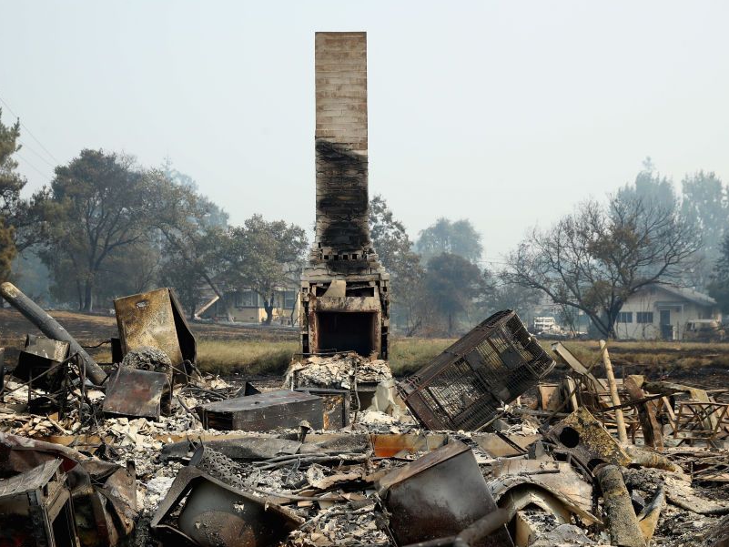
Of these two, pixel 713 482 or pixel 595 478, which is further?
pixel 713 482

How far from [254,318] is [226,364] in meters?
27.1

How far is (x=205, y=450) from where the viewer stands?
5.53 meters

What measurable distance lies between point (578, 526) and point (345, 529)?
5.41 ft

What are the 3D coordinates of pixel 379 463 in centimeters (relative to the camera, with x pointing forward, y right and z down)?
(662, 14, 180)

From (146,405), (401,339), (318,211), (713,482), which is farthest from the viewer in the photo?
(401,339)

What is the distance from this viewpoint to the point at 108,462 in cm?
553

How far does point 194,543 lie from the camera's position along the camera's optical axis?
469 centimetres

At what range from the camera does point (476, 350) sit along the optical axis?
10416 mm

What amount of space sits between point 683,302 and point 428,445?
39.0 metres

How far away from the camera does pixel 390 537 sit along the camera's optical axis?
14.7 ft

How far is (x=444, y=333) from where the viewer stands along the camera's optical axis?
4372cm

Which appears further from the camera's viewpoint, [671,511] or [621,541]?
[671,511]

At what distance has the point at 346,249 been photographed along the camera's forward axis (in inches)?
752

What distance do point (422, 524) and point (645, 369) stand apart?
16.9m

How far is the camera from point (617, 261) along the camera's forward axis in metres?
34.0

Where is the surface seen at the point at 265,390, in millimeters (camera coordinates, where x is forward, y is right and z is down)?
(11713, -1665, 1969)

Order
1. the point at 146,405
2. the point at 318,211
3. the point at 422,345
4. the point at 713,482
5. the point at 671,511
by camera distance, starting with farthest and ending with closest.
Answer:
the point at 422,345
the point at 318,211
the point at 146,405
the point at 713,482
the point at 671,511

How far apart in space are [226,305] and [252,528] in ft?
142

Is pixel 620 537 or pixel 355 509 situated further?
pixel 355 509

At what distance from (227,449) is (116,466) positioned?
4.92ft

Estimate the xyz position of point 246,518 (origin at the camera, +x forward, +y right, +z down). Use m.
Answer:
(4.67, -0.79, 1.64)

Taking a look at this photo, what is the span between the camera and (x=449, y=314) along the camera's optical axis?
50.1 metres
